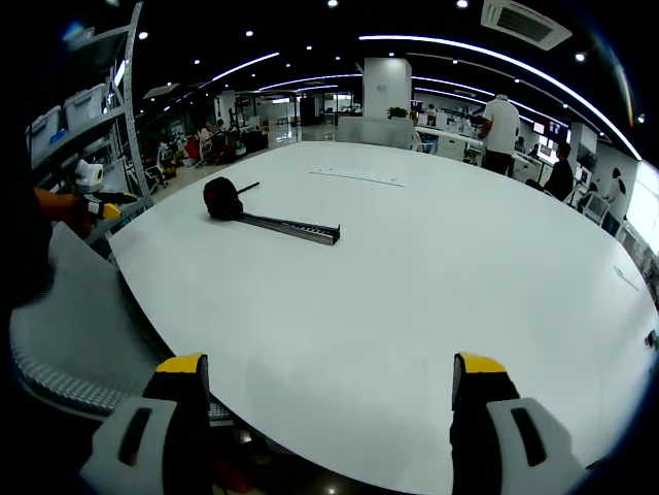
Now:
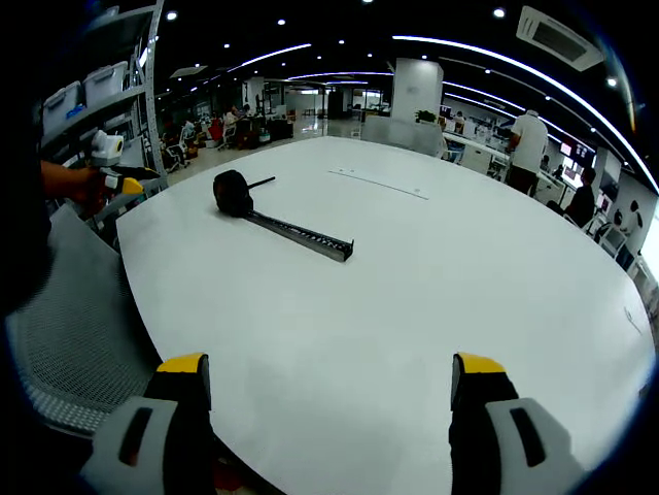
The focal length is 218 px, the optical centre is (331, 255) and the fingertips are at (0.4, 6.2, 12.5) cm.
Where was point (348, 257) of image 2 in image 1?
[336, 241]
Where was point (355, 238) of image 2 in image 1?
[341, 223]
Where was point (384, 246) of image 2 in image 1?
[369, 230]
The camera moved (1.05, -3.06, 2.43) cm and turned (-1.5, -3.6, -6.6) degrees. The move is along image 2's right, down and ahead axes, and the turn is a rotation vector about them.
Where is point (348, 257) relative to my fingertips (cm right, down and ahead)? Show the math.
Same point in image 1: (336, 241)
Lens distortion: small
With the camera's turn undone = (336, 241) rotated by (1.5, 3.6, 6.6) degrees = (352, 237)
Parallax in y = 237 - 257 = -20 px
Pixels from centre = 237 - 255 = -18 px
Depth = (focal length * move down - pixels from centre * move ahead) / parallax = (218 * (-3.06) - (-18) * 2.43) / (-20) = (-667.08 - (-43.74)) / (-20) = -623.34 / (-20) = 31.2 cm
Right of the camera = (x - centre x) * depth / focal length = (348 - 331) * 31.2 / 218 = 2.4 cm
Down from the camera = (y - centre y) * depth / focal length = (257 - 255) * 31.2 / 218 = 0.3 cm
From the fingertips = (right, down, depth) - fingertips = (2.4, 0.3, 31.2) - (0.4, 6.2, 12.5) = (2.0, -5.9, 18.7) cm
Would the fingertips close on that exact spot? no
